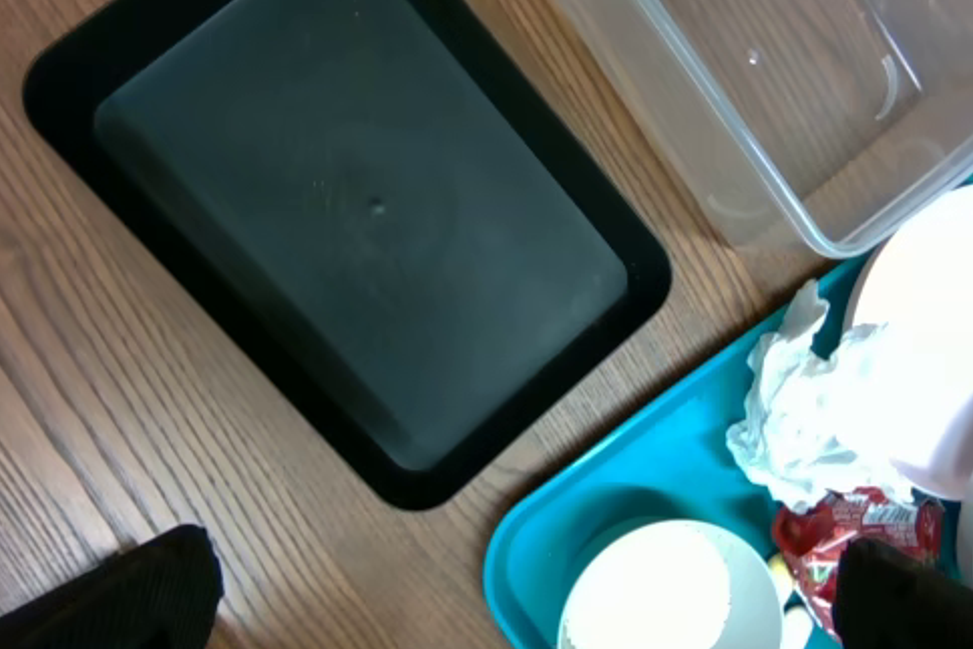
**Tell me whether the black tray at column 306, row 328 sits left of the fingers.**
Yes.

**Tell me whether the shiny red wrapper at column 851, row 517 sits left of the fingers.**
No.

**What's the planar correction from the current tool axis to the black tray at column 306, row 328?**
Left 11.6 centimeters; down 7.6 centimeters.

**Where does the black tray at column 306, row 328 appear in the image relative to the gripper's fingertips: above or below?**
Above.

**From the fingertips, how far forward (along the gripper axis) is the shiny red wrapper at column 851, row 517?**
Around 20.9 centimeters.

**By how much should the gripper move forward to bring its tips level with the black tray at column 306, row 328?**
Around 23.5 centimeters.

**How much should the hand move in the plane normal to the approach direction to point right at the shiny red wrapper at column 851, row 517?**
Right 17.9 centimeters; down 17.9 centimeters.

